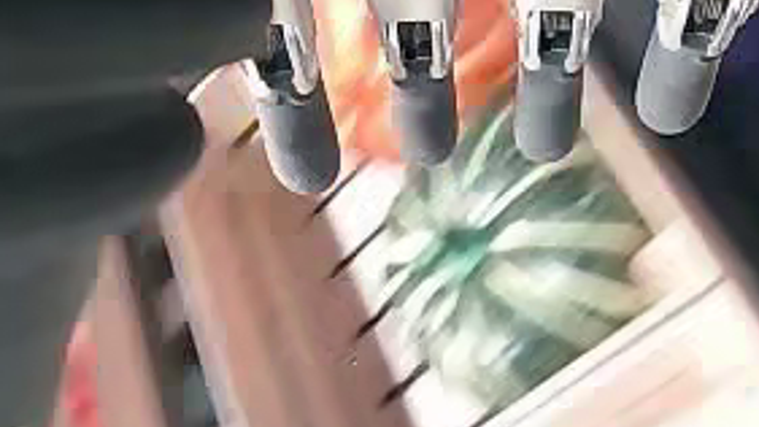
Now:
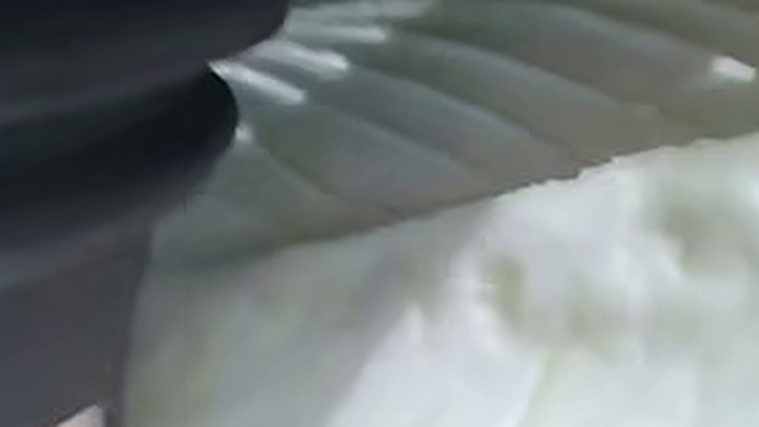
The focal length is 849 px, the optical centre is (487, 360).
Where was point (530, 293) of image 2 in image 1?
out of view
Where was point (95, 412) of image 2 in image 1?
on the gripper
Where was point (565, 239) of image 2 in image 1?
out of view
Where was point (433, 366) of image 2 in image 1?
out of view
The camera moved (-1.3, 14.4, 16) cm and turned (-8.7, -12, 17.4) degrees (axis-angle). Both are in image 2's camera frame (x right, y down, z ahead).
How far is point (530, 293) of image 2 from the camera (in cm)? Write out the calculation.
In image 1: out of view, so can't triangulate
Estimated depth ≈ 7.6 cm
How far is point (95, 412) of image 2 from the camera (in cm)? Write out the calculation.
In image 1: it moves with the camera, so can't triangulate
Estimated depth ≈ 6.9 cm
